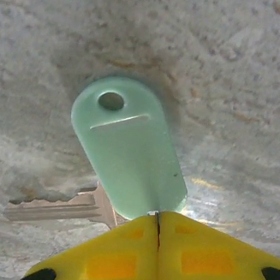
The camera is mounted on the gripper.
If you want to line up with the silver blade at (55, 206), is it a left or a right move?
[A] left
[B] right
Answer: A
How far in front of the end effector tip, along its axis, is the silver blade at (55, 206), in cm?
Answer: 1.4 centimetres
